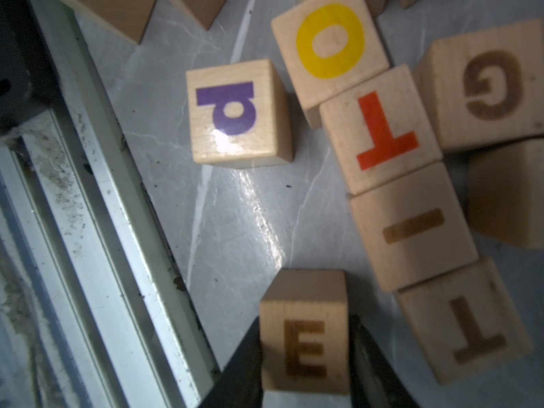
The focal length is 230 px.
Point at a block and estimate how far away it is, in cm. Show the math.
Location: (376, 123)
Opposite edges: (361, 84), (397, 177)
Size in pixels = sqrt((397 - 361)**2 + (177 - 84)**2) = 100 px
Actual size ~ 2.8 cm
Depth = focal length * actual size / size in pixels = 230 * 2.8 / 100 = 6.4 cm
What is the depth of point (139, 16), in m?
0.103
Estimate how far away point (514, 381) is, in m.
0.095
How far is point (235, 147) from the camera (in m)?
0.074
